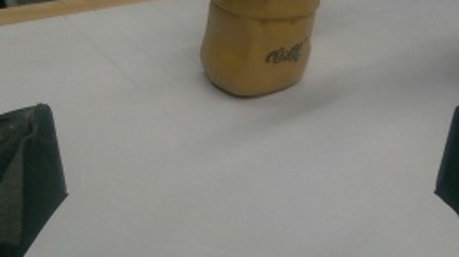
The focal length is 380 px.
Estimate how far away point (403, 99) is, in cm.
29.9
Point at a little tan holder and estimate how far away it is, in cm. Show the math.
Location: (255, 50)
Opposite edges: (208, 23), (309, 38)
Apparent size = √((309 - 208)² + (38 - 23)²) = 102 px
Actual size ≈ 7.3 cm
Distance from the camera = focal length × actual size / apparent size = 380 × 7.3 / 102 = 27.2 cm
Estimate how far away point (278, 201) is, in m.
0.207
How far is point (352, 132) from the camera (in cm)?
26.0
